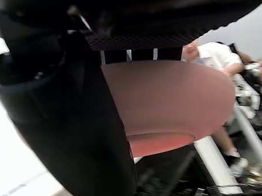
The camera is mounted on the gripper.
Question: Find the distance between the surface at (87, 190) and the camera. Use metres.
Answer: It's about 0.076 m away.

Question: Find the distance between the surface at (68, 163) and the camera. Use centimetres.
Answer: Looks like 6.5 cm.

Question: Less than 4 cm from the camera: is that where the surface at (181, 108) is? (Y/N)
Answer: N.

